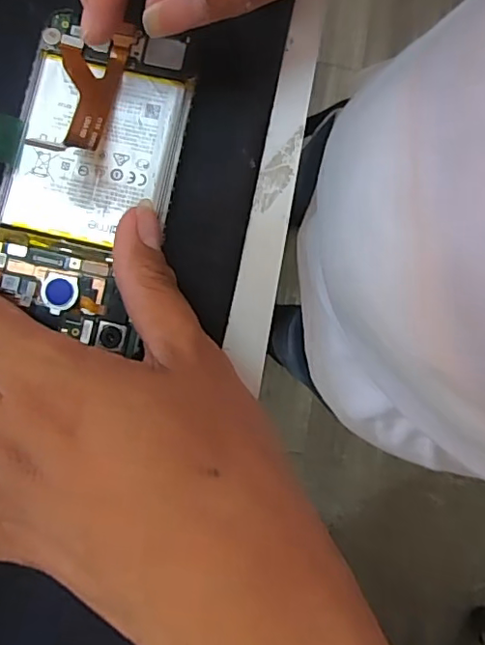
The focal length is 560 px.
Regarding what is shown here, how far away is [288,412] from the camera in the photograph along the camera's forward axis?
1.327 metres

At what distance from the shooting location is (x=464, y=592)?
1366 mm

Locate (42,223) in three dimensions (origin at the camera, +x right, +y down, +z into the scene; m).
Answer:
(-0.080, -0.039, 0.211)

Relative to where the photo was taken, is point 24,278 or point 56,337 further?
point 24,278

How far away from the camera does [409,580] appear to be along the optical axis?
131.7 cm

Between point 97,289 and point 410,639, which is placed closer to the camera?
point 97,289

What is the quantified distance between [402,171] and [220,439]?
0.564 feet

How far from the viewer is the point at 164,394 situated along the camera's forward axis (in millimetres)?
169

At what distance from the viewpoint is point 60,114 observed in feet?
0.686

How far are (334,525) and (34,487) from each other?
47.05 inches

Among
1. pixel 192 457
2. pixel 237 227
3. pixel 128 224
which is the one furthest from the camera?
pixel 237 227

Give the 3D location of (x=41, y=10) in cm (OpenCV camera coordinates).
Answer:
(-8.7, -13.6, 21.4)

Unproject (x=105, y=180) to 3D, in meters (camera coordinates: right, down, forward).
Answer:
(-0.055, -0.058, 0.214)

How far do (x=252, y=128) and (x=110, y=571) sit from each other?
0.551 feet

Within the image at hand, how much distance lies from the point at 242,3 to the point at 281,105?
6.9 cm

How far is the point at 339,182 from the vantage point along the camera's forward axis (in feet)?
1.210

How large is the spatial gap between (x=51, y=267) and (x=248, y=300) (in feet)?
0.268

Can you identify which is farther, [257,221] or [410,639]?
[410,639]

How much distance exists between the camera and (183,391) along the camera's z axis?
173 mm

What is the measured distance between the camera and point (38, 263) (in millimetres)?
213

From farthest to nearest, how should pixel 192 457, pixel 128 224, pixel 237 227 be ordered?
1. pixel 237 227
2. pixel 128 224
3. pixel 192 457

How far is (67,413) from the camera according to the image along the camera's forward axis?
161 mm

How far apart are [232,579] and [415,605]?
4.251 feet
